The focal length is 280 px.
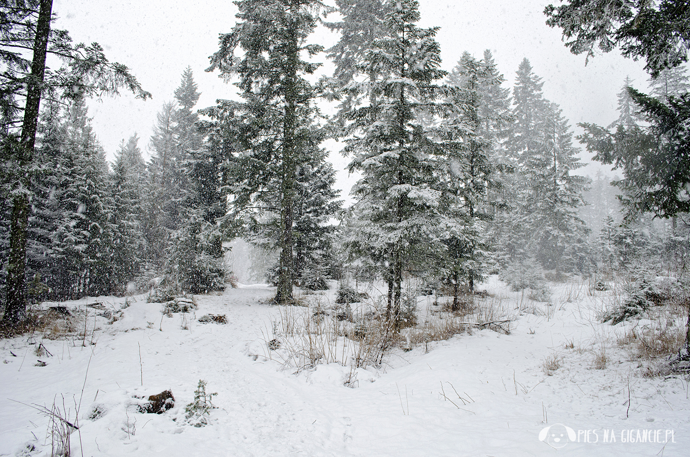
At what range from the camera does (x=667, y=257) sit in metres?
16.2

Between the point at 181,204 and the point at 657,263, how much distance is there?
72.3 feet

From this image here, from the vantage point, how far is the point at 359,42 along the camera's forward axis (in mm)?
13875

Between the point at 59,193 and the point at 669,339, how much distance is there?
24.6m

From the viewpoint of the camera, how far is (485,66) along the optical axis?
39.2 feet

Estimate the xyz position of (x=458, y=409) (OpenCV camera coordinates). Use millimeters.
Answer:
(1606, 2570, 3928)

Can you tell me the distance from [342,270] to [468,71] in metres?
12.3

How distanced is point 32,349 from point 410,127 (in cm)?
1113

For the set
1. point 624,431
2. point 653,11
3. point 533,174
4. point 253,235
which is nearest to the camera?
point 624,431

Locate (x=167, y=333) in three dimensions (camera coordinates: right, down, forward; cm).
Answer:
(-469, 277, 732)

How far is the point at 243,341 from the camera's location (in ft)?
23.1

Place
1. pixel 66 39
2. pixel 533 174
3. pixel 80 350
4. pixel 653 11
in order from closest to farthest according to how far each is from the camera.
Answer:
pixel 653 11 → pixel 80 350 → pixel 66 39 → pixel 533 174

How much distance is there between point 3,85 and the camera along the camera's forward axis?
290 inches

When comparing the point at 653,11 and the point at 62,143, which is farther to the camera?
the point at 62,143

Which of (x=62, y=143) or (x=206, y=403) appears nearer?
(x=206, y=403)

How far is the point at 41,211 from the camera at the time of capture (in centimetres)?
1485

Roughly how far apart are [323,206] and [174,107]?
23.1 metres

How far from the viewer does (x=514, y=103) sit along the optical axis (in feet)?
98.9

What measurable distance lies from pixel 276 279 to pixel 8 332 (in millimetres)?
11248

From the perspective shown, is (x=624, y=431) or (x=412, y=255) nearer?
(x=624, y=431)

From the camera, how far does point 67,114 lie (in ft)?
29.1

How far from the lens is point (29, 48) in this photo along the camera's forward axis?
7738 millimetres

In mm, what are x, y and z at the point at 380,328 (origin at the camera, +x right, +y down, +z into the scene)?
(818, 2285, 6363)
